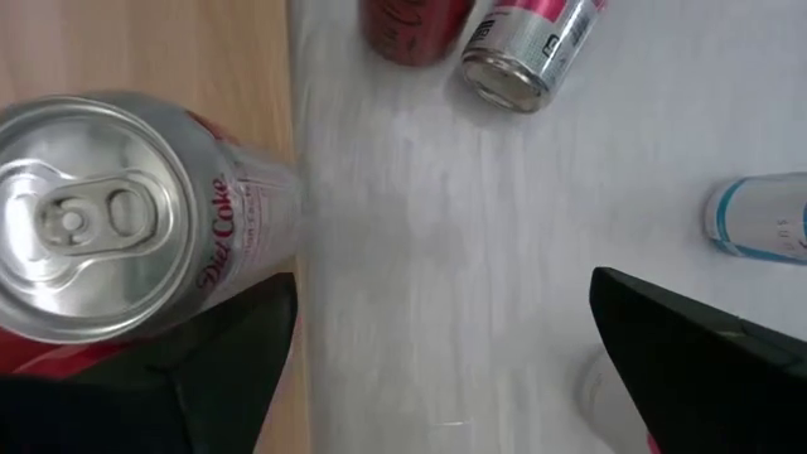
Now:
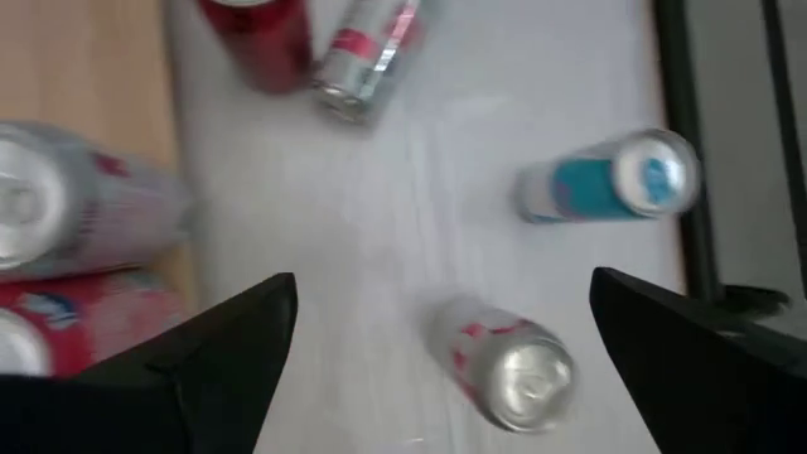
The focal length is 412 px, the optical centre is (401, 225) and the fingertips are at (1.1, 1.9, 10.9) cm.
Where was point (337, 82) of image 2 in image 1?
[507, 52]
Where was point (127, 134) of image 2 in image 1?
[237, 109]
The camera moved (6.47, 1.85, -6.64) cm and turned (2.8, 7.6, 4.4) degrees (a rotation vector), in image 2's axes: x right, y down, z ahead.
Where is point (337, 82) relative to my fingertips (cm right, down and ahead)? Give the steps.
In image 1: (507, 52)
Lens distortion: small
Without the rotation = (507, 52) rotated by (-2.8, -7.6, -4.4) degrees = (437, 74)
Parallax in x = 437 − 337 = 100 px
Pixels from centre = 437 − 401 = 36 px
Depth = (focal length × move right − pixels from centre × move ahead) ÷ parallax = (412 × 6.47 − 36 × (-6.64)) ÷ 100 = (2665.64 − (-239.04)) ÷ 100 = 2904.68 ÷ 100 = 29.0 cm
Right of the camera = (x − centre x) × depth ÷ focal length = (337 − 401) × 29.0 ÷ 412 = -4.5 cm
Down from the camera = (y − centre y) × depth ÷ focal length = (82 − 225) × 29.0 ÷ 412 = -10.1 cm
Offset = (right, down, depth) − fingertips = (-4.5, -10.1, 29.0) − (1.1, 1.9, 10.9) = (-5.6, -12.0, 18.1) cm
Between the fingers? no
